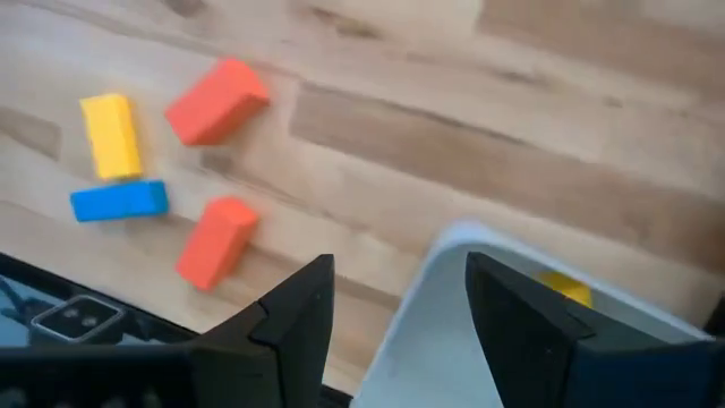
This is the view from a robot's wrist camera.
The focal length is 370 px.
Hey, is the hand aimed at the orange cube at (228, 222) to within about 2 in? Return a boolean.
false
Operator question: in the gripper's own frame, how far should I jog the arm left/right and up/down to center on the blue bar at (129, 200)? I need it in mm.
The in-plane displacement from the gripper axis to the blue bar at (129, 200) amounts to 195 mm left and 39 mm down.
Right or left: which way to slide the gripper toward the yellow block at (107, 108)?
For the yellow block at (107, 108), it's left.
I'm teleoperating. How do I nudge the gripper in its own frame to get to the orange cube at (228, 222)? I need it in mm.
The gripper should go 109 mm left, 45 mm down and 138 mm forward.
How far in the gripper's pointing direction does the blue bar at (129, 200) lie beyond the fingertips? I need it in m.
The blue bar at (129, 200): 0.168 m.
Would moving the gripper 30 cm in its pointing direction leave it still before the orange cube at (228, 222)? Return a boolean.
false
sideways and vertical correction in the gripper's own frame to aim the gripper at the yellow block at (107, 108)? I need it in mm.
Shift 206 mm left and 28 mm up.
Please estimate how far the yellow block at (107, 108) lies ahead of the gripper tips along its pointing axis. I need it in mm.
About 183 mm along the axis.
